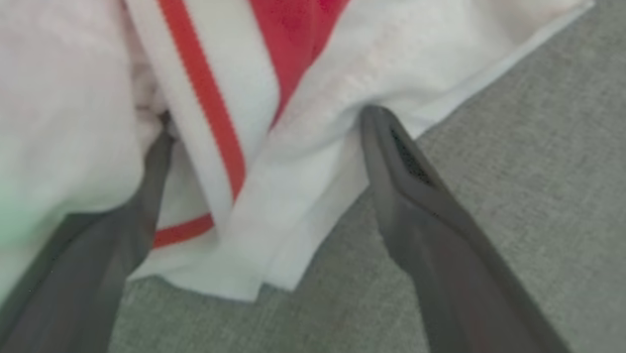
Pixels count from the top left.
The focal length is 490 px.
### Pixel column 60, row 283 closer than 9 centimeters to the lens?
yes

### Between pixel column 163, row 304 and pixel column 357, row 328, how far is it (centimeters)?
~4.2 centimeters

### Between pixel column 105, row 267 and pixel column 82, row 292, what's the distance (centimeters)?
~0.5 centimeters

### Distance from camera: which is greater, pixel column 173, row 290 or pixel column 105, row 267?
pixel column 173, row 290

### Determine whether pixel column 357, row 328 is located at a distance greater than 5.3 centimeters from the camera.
yes

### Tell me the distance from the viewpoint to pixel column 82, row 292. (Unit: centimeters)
~6.5 centimeters

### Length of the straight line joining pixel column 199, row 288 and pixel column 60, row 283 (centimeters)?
~3.2 centimeters

